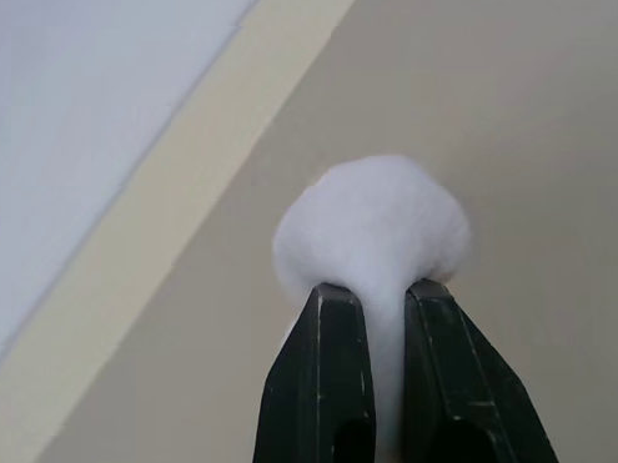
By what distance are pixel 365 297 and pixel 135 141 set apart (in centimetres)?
53.0

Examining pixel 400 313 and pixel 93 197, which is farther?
pixel 93 197

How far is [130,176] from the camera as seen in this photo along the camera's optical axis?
56.1 cm

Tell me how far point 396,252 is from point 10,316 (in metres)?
0.568

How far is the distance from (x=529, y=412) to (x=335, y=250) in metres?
0.040

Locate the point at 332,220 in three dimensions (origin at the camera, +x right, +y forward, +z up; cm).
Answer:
(0.4, 9.0, 0.2)

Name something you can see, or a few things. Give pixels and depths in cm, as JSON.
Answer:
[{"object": "small white fluffy tuft", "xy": [371, 227], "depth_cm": 8.7}]

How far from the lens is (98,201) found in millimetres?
552

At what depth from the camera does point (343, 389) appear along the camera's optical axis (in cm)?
6.3

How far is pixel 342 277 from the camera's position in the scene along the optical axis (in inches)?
3.27

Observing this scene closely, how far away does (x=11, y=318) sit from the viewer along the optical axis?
53.6 centimetres

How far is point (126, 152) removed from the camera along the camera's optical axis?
0.555 m

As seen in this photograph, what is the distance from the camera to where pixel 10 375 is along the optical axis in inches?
20.30

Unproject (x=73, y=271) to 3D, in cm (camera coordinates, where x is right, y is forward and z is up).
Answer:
(-25.8, 54.9, -4.4)

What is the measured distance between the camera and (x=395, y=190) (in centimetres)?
9.4
